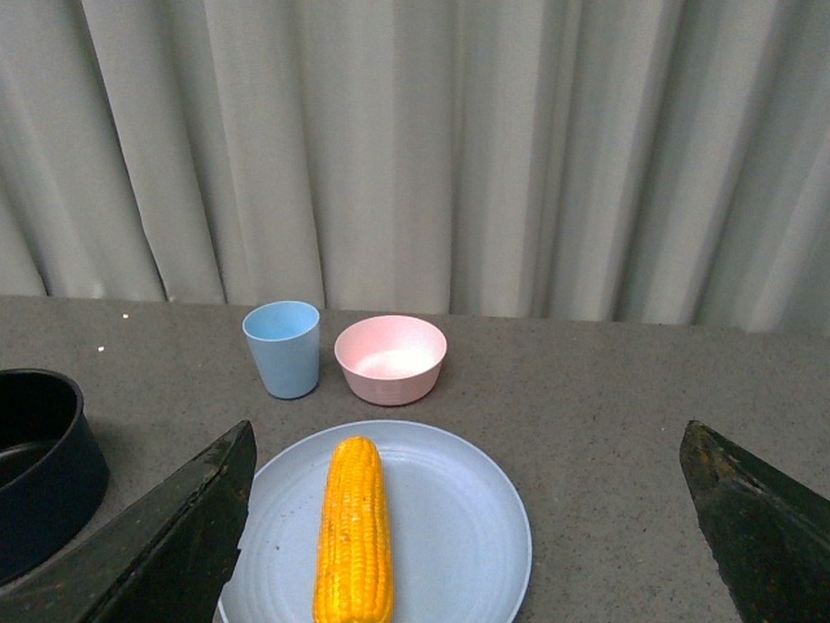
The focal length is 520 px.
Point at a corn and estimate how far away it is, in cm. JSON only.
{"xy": [355, 583], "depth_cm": 31.4}
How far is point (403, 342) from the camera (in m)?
0.600
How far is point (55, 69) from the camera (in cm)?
56.3
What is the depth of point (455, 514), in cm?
40.9
